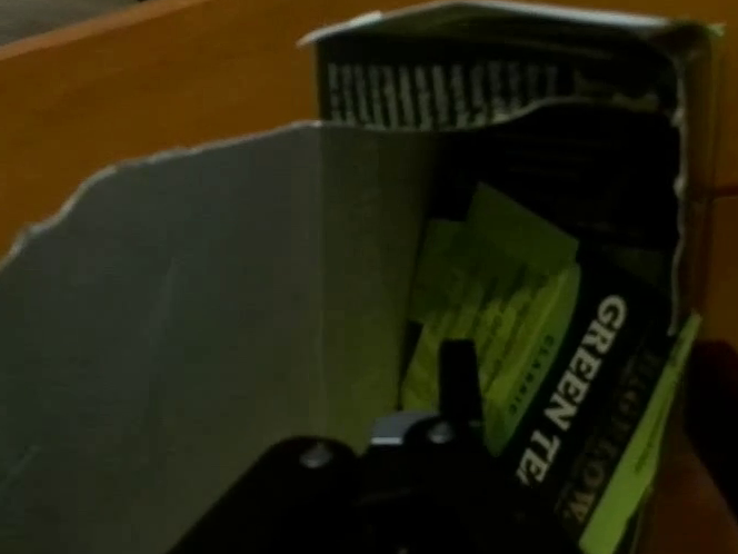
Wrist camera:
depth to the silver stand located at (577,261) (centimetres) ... Not in this picture
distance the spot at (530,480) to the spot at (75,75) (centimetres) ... 22.0
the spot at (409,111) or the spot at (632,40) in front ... spot at (632,40)
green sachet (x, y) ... (500,295)
